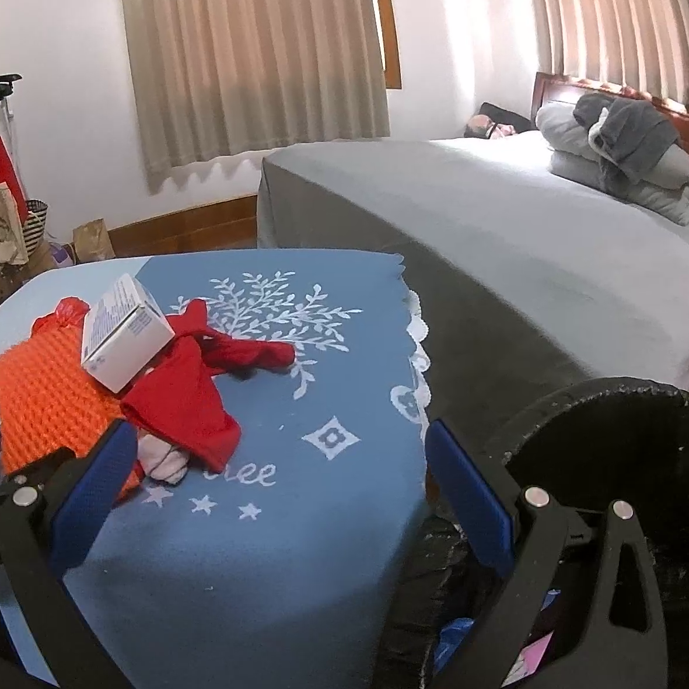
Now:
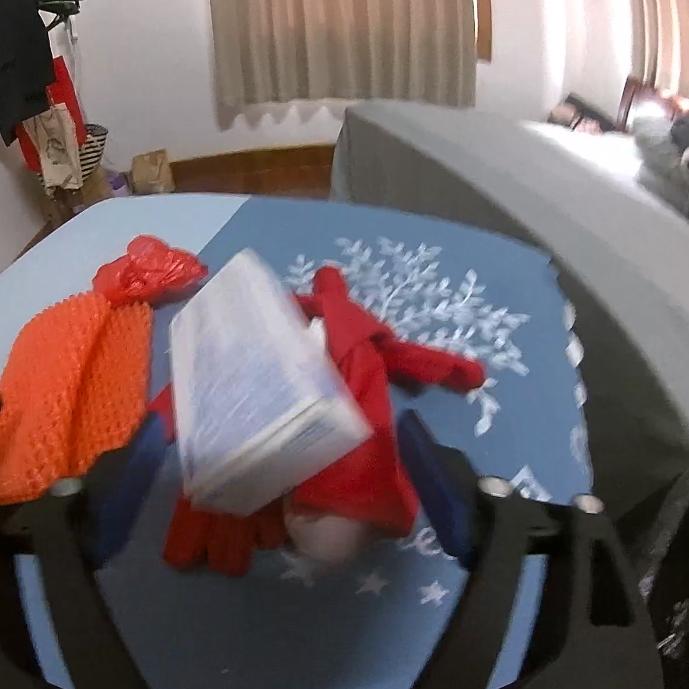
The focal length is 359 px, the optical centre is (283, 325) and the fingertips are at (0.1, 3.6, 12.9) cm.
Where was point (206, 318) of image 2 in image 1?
[83, 342]
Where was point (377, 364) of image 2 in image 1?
[193, 352]
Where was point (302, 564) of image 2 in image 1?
[156, 493]
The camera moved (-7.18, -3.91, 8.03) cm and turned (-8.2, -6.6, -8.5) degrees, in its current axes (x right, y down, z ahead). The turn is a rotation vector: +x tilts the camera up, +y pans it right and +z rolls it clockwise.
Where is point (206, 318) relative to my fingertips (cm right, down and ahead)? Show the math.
Same point in image 1: (83, 342)
Lens distortion: too large to triangulate
Depth by eye ~ 15.4 cm
Right of the camera = (x - centre x) * depth / focal length = (206 - 283) * 15.4 / 359 = -3.3 cm
Down from the camera = (y - centre y) * depth / focal length = (318 - 325) * 15.4 / 359 = -0.3 cm
From the fingertips = (right, down, depth) - fingertips = (-3.3, -0.3, 15.4) - (0.1, 3.6, 12.9) = (-3.4, -3.9, 2.5) cm
If I closed now, would that point be between the fingertips? no
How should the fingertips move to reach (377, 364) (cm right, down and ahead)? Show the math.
Same point in image 1: (193, 352)
Lens distortion: small
Corrected for the turn = (193, 352) rotated by (8.2, 6.6, 8.5) degrees = (237, 290)
Disparity in x = 237 - 377 = -140 px
Pixels from centre = 237 - 283 = -46 px
Depth = (focal length * move right - pixels from centre * move ahead) / disparity = (359 * (-7.18) - (-46) * 8.03) / (-140) = (-2577.62 - (-369.38)) / (-140) = -2208.24 / (-140) = 15.8 cm
Right of the camera ~ 4.3 cm
Down from the camera ~ 1.8 cm
From the fingertips = (right, down, depth) - fingertips = (4.3, 1.8, 15.8) - (0.1, 3.6, 12.9) = (4.2, -1.8, 2.9) cm
If I closed now, would that point be between the fingertips? no
